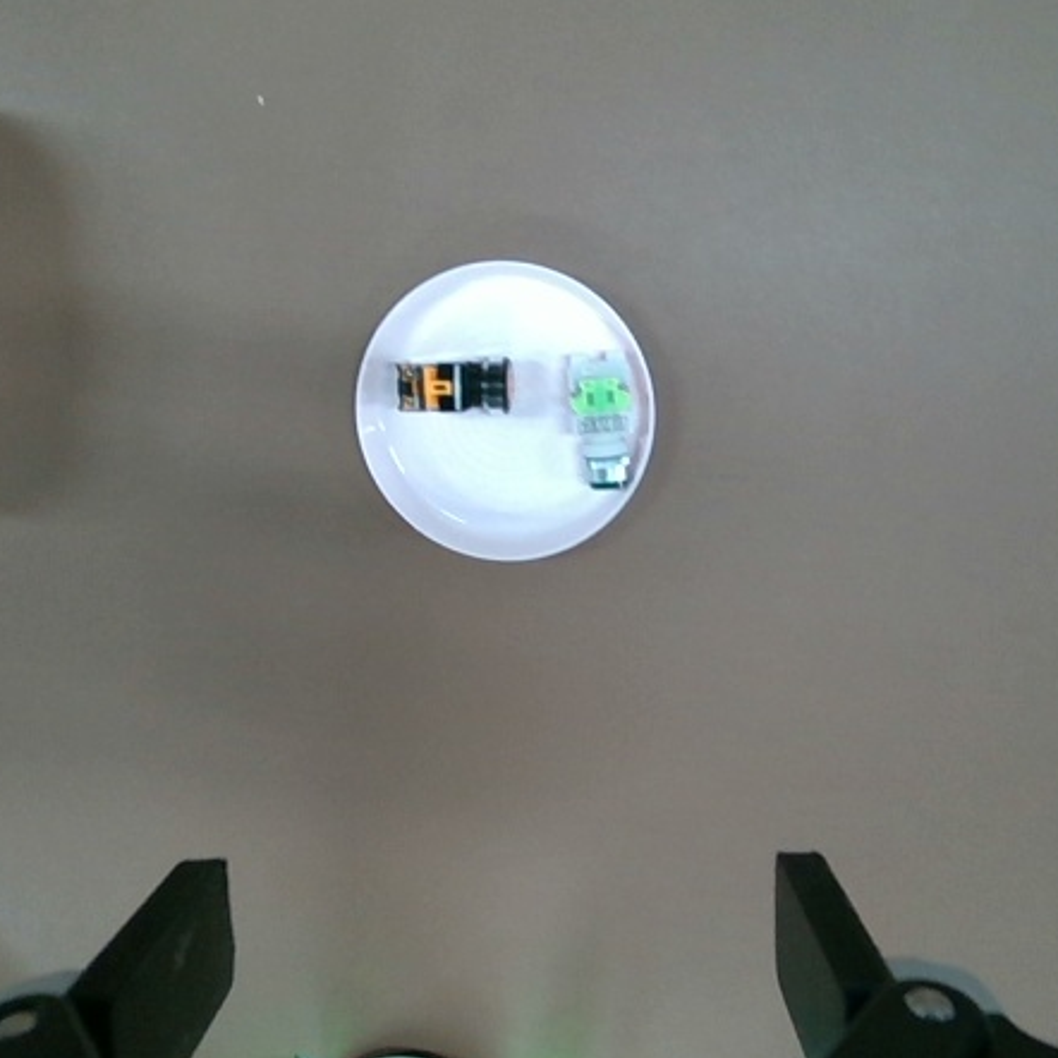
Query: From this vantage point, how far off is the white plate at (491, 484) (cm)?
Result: 59.4 cm
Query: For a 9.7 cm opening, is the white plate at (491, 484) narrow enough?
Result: no
